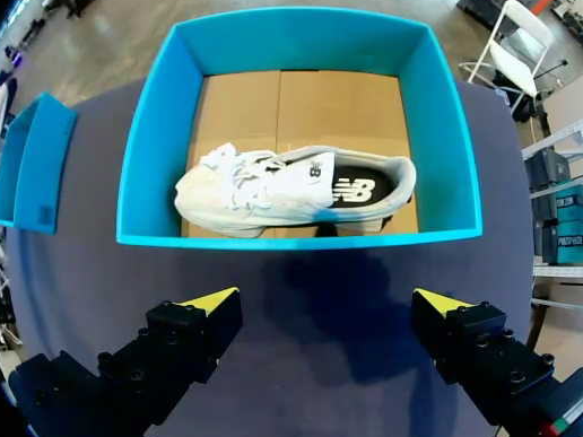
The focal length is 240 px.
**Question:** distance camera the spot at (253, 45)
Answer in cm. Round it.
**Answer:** The camera is 29 centimeters from the spot at (253, 45).

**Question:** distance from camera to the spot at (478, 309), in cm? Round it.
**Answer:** The camera is 7 centimeters from the spot at (478, 309).

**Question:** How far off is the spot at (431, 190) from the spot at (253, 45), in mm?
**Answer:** Somewhere around 338 millimeters.

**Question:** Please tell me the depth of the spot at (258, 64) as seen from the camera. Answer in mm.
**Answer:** 336 millimeters, roughly.

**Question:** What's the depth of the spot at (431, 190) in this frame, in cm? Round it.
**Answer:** About 28 centimeters.

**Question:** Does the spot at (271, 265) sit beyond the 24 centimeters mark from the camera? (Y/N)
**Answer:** Y

